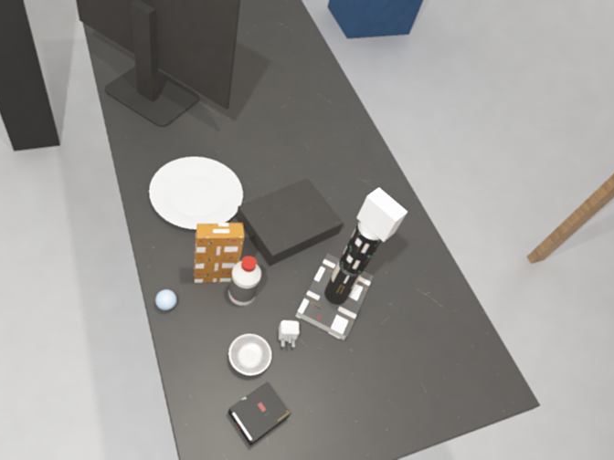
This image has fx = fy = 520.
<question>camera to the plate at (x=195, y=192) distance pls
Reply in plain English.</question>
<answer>The plate at (x=195, y=192) is at a depth of 4.2 ft.</answer>
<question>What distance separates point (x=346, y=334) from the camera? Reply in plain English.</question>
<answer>Seen from the camera, point (x=346, y=334) lies at a depth of 3.6 ft.</answer>
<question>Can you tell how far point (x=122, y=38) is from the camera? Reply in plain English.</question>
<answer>The estimated depth of point (x=122, y=38) from the camera is 4.4 ft.</answer>
